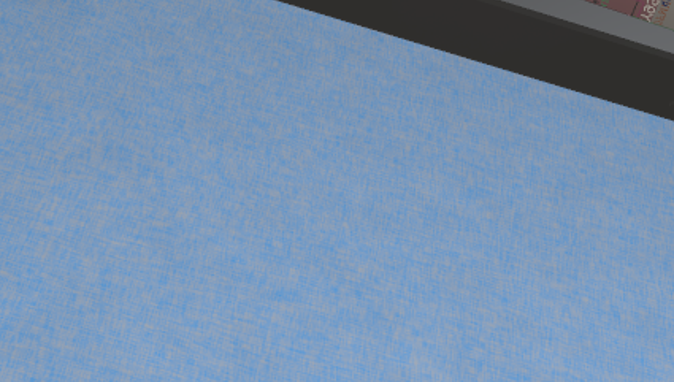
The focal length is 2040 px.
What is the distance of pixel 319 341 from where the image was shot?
205.2 centimetres

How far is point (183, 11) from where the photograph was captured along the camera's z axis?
2472mm

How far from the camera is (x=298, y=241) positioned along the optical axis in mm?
2173

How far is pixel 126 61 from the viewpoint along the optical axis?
2352mm
